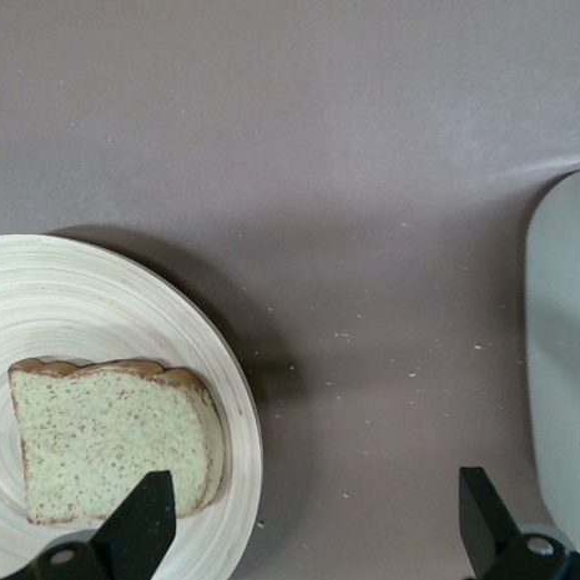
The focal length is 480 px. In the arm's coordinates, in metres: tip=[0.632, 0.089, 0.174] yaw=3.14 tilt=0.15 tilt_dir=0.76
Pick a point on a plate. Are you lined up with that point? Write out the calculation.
Plate: pixel (28, 296)
Going straight down, the gripper lands at: (357, 333)
Offset right in the picture ≈ -0.219 m
Offset up in the picture ≈ 0.030 m
Picture right, in the arm's axes = (cos(yaw), sin(yaw)) = (cos(3.14), sin(3.14)) = (-1.000, 0.002)
Picture up, in the arm's axes = (-sin(yaw), cos(yaw)) = (-0.002, -1.000)
Move = offset right * picture right + offset up * picture up = -0.219 * (-1.000, 0.002) + 0.030 * (-0.002, -1.000) = (0.219, -0.030) m
Goal = tip + move = (0.632, 0.089) + (0.219, -0.030) = (0.851, 0.059) m
Distance to move = sqrt(0.219^2 + (-0.030)^2) = 0.221 m
Lined up (within 0.02 m)? 0.221 >= 0.02, so no
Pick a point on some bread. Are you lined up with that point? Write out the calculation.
Bread: pixel (100, 424)
Going straight down, the gripper lands at: (357, 333)
Offset right in the picture ≈ -0.176 m
Offset up in the picture ≈ -0.060 m
Picture right, in the arm's axes = (cos(yaw), sin(yaw)) = (cos(3.14), sin(3.14)) = (-1.000, 0.002)
Picture up, in the arm's axes = (-sin(yaw), cos(yaw)) = (-0.002, -1.000)
Move = offset right * picture right + offset up * picture up = -0.176 * (-1.000, 0.002) + (-0.060) * (-0.002, -1.000) = (0.176, 0.060) m
Goal = tip + move = (0.632, 0.089) + (0.176, 0.060) = (0.808, 0.149) m
Distance to move = sqrt(0.176^2 + 0.060^2) = 0.186 m
Lined up (within 0.02 m)? 0.186 >= 0.02, so no
